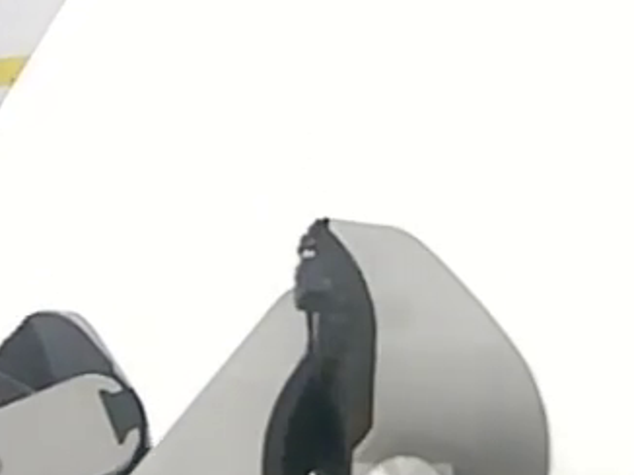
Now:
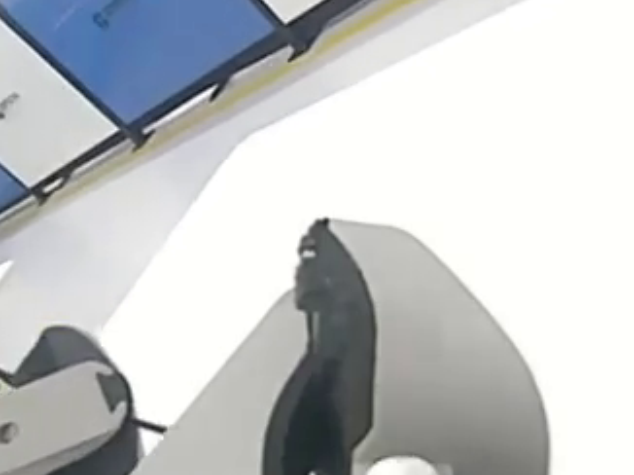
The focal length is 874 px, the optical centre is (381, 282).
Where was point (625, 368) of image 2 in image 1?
out of view
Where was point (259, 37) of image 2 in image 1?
out of view
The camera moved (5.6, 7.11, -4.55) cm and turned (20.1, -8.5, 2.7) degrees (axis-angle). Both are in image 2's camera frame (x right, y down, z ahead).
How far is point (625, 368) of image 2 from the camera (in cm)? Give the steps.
In image 1: out of view, so can't triangulate
Depth ~ 32.2 cm
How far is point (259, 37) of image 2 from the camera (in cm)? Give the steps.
In image 1: out of view, so can't triangulate
Depth ~ 306.9 cm
